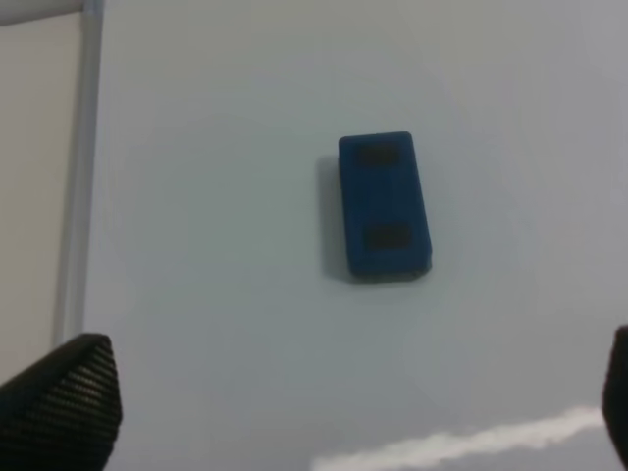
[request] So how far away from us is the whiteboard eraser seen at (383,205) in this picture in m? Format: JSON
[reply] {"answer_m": 0.403}
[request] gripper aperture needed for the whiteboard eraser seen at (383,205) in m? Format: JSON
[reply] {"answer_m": 0.055}
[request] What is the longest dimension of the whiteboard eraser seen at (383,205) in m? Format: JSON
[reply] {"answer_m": 0.109}
